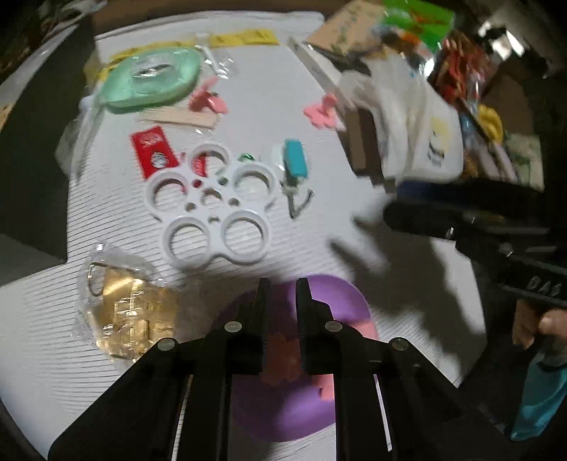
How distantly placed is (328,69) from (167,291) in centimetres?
34.8

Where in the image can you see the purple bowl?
(347, 301)

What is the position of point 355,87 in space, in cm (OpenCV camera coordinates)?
(8.5, -16.1, 19.8)

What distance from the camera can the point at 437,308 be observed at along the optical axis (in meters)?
0.204

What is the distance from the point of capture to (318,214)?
0.642 feet

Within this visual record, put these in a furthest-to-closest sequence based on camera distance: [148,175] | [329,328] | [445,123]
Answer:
[445,123] > [148,175] > [329,328]

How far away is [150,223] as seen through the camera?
0.510 feet

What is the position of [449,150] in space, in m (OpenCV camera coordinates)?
(0.212, -0.099, 0.199)

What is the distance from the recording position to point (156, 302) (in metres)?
0.138

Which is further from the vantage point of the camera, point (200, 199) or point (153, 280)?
point (200, 199)

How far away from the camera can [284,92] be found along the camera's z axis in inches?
9.43

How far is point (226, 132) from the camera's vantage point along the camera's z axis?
19.8cm

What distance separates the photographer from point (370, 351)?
2.48 inches

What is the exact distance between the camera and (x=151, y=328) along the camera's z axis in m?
0.130

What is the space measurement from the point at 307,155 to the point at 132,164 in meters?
0.174

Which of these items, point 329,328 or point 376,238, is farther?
point 376,238

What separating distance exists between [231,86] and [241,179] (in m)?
0.140

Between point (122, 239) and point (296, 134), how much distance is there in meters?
0.199
